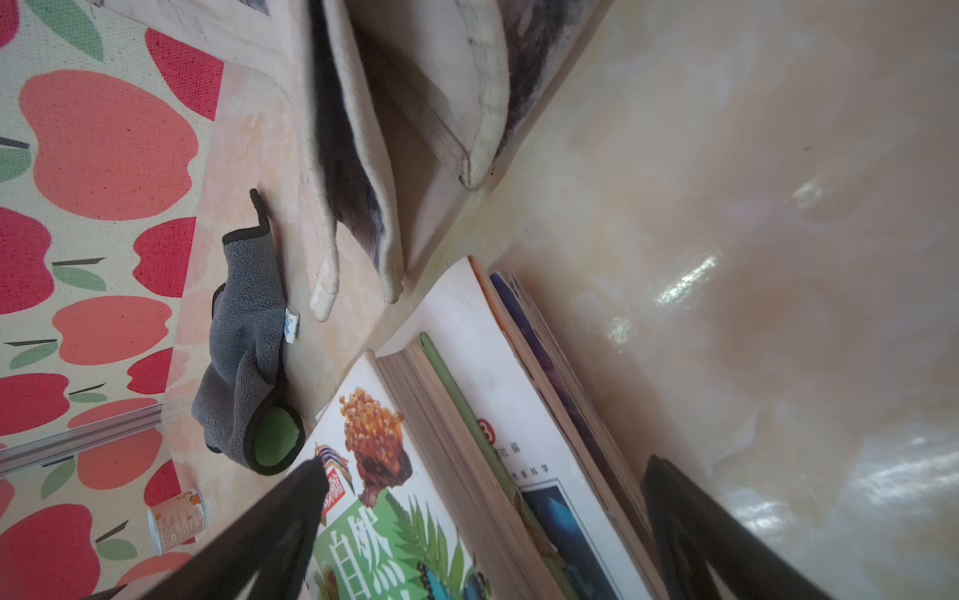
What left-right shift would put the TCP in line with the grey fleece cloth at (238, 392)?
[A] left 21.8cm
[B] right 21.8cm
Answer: A
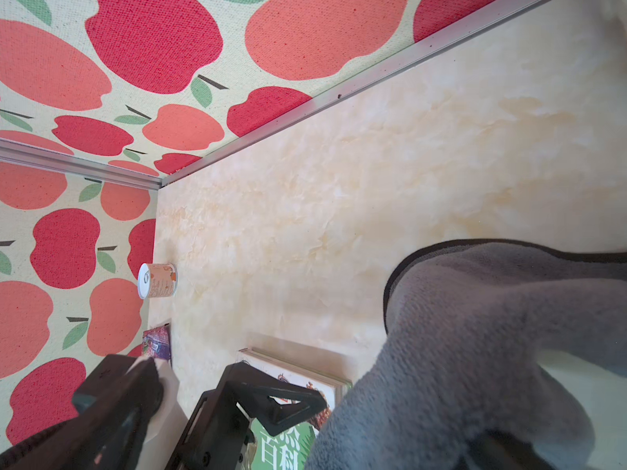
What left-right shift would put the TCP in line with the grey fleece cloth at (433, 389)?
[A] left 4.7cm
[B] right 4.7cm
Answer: B
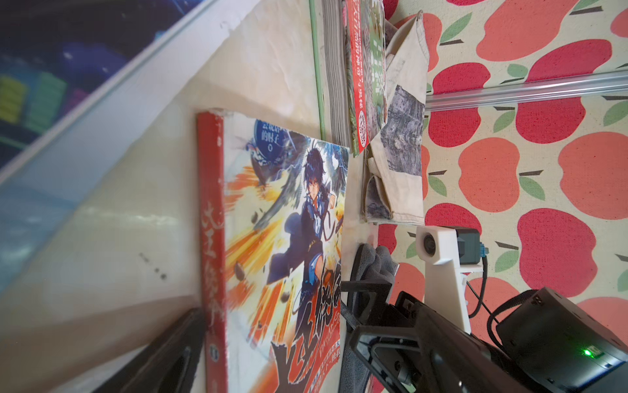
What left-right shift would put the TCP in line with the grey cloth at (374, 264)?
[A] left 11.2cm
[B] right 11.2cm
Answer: B
